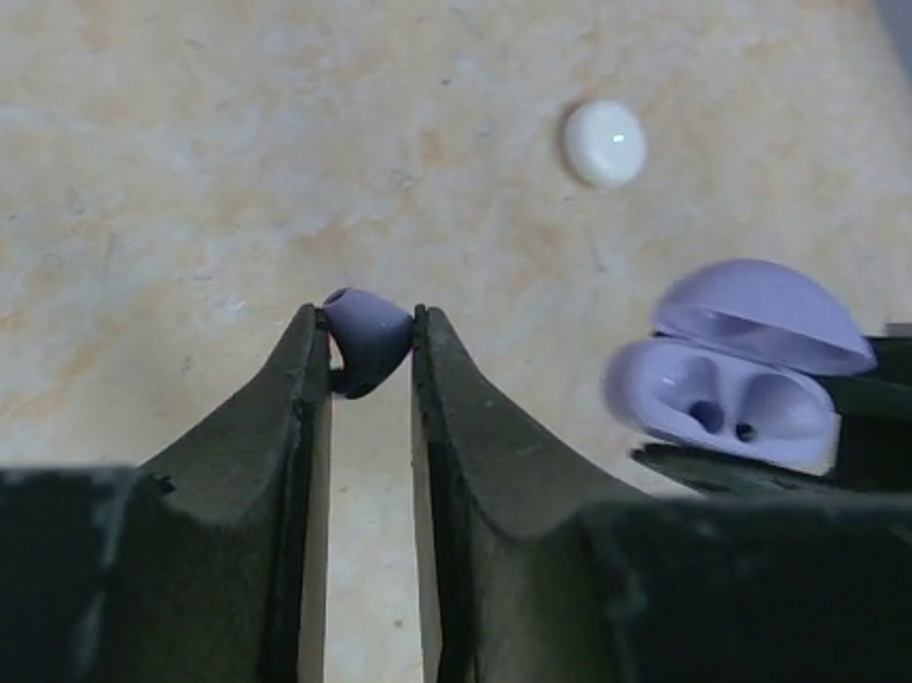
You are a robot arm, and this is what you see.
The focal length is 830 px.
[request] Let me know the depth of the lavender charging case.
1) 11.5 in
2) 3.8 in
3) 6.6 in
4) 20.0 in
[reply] 3)
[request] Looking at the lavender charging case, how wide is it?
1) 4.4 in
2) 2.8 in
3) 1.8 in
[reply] 3)
